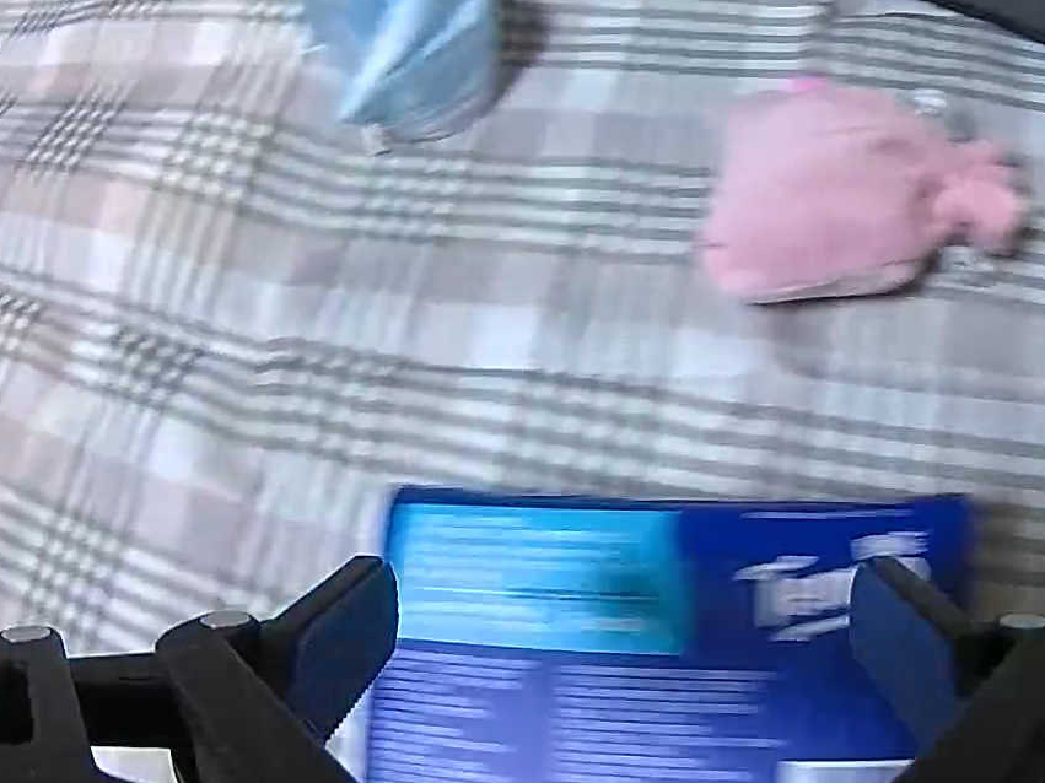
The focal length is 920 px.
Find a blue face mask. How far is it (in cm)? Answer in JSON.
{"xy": [405, 27], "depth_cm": 34.1}
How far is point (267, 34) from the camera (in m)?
0.387
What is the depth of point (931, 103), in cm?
34.2
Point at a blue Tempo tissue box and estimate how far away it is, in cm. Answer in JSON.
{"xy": [596, 664], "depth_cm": 21.1}
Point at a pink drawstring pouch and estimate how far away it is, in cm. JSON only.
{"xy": [841, 188], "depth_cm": 27.5}
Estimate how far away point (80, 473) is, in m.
0.323
